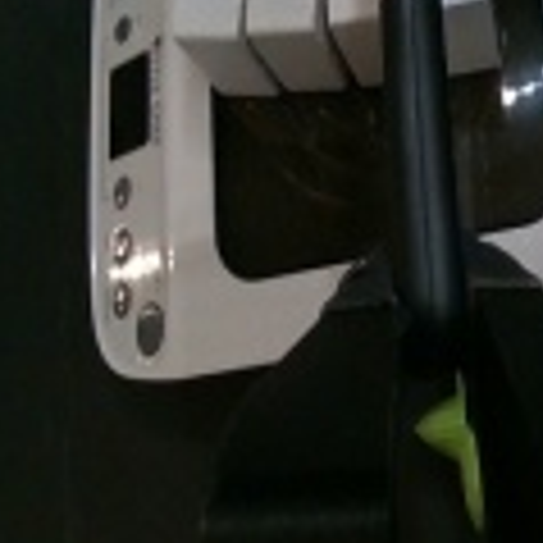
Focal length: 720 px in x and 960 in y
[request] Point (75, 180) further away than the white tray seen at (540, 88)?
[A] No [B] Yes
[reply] [B]
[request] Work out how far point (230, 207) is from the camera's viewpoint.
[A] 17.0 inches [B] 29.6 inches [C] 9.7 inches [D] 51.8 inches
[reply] [C]
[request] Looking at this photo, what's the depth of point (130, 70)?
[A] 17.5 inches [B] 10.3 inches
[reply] [B]
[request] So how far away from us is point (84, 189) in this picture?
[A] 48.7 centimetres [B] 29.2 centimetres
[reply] [B]
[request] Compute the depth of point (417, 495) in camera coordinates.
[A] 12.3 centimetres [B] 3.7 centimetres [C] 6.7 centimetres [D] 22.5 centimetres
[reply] [D]
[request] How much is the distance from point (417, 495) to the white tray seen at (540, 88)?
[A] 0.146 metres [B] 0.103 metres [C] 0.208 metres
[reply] [B]
